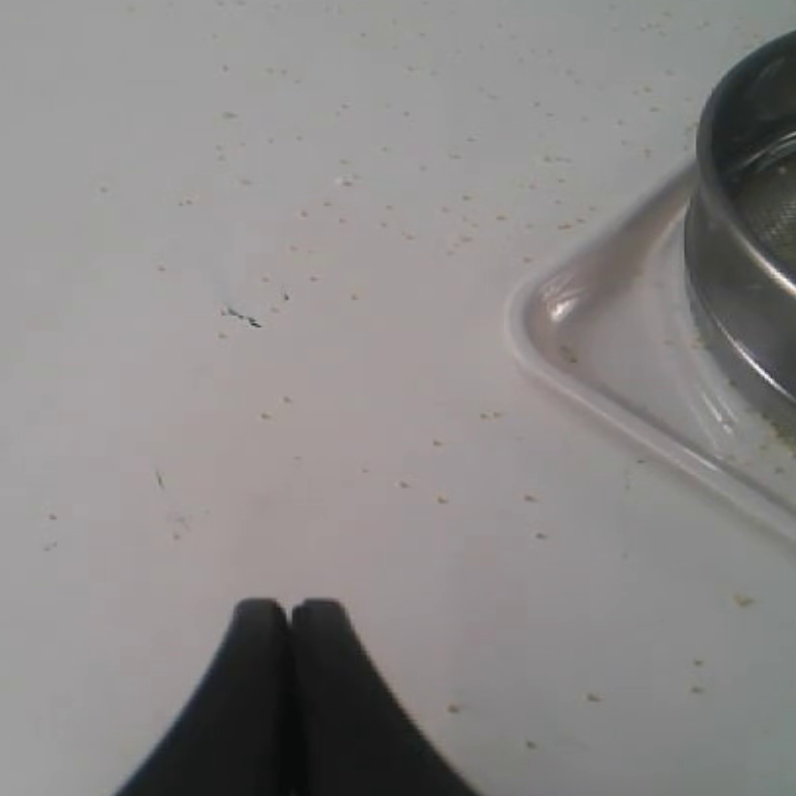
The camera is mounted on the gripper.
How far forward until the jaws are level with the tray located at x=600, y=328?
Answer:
Approximately 19.6 cm
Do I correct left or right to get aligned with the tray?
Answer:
Right
